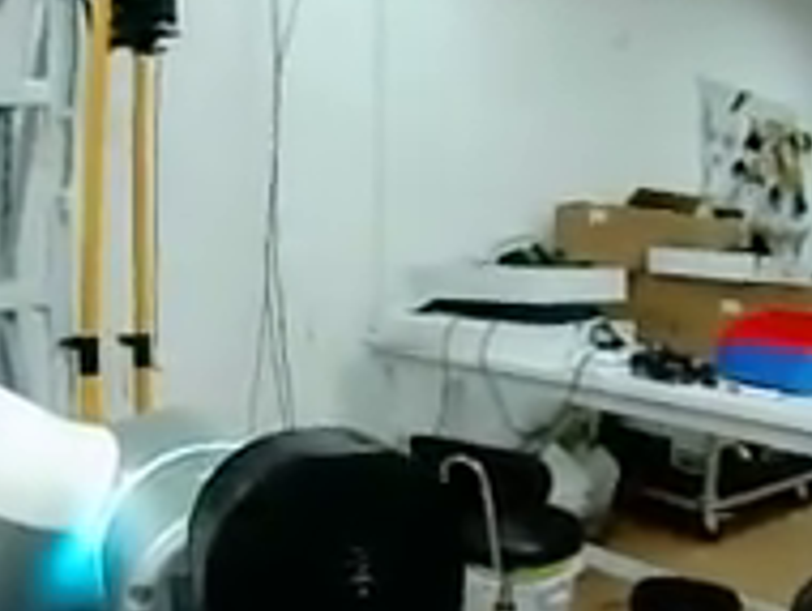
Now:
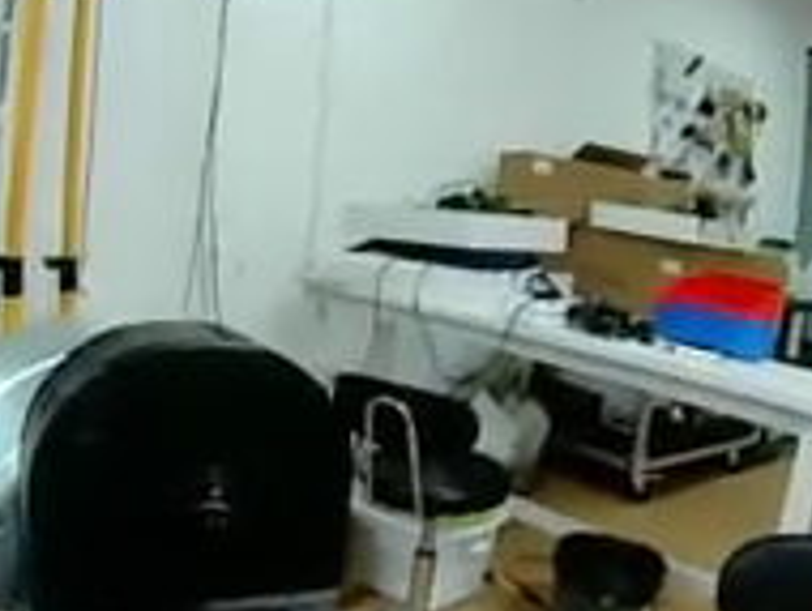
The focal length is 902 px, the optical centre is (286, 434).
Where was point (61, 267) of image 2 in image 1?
[135, 344]
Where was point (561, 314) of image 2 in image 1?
[626, 362]
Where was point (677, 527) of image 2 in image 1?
[749, 565]
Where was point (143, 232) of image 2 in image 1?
[210, 306]
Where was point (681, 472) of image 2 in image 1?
[751, 509]
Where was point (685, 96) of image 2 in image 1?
[733, 132]
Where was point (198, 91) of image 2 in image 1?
[257, 164]
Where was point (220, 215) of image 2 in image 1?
[285, 286]
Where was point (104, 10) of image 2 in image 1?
[161, 90]
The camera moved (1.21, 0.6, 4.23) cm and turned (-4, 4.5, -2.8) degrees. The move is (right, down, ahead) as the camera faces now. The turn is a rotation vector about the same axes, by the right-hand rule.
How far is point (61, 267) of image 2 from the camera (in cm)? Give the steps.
Match in image 1: (135, 344)
Lens distortion: small
Corrected for the turn = (135, 344) rotated by (4, -4.5, 2.8) degrees = (65, 269)
Shift in x = 65 - 61 = 4 px, too small to triangulate
Estimated depth ~ 194.6 cm
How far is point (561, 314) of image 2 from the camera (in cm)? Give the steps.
Match in image 1: (626, 362)
Lens distortion: too large to triangulate
Estimated depth ~ 201.9 cm
